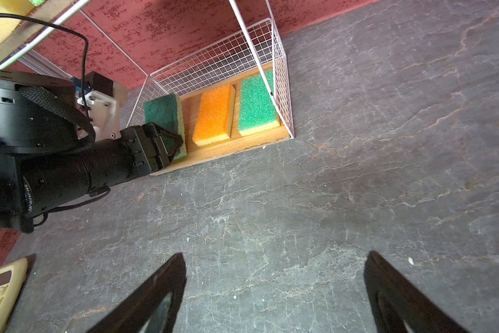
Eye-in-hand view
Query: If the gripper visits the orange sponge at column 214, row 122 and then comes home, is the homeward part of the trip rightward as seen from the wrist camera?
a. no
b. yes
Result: b
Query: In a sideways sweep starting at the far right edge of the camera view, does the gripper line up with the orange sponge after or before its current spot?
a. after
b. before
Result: a
